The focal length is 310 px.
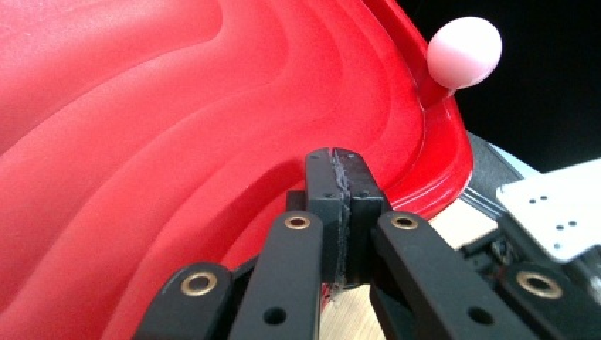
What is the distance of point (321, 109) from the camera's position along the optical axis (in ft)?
0.466

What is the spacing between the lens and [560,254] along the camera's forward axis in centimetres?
17.6

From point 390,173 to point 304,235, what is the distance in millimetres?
85

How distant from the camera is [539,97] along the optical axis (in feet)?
2.451

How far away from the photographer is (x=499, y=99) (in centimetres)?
86.4

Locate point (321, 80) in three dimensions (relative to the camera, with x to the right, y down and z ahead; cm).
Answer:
(1.0, -4.3, 14.6)

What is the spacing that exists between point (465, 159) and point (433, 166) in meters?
0.014

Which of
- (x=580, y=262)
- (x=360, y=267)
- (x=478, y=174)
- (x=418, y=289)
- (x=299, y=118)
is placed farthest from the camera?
(x=478, y=174)

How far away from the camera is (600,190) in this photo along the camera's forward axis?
18.4 centimetres

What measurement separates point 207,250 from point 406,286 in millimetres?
67

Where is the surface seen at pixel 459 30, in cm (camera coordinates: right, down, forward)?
(7.1, -6.2, 13.6)

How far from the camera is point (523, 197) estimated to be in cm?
20.3

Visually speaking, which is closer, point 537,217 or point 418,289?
point 418,289

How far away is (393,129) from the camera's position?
0.499ft

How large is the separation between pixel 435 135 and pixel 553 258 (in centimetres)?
11.0

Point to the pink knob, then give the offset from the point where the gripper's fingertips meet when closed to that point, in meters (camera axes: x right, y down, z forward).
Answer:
(465, 54), offset (0.064, -0.054, 0.025)

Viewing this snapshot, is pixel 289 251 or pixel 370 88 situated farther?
pixel 370 88

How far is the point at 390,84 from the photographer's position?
0.160 meters
